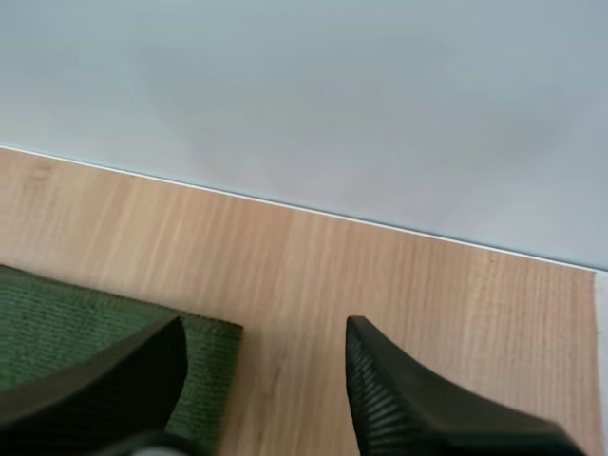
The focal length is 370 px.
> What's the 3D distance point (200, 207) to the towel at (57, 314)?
It comes to 7.5 centimetres.
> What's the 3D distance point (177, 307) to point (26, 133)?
It comes to 11.5 centimetres.
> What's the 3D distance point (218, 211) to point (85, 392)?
It comes to 10.7 centimetres.
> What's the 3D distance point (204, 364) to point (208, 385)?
It comes to 0.8 centimetres.
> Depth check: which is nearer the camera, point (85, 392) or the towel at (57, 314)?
Point (85, 392) is nearer.
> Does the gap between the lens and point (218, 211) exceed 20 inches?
no
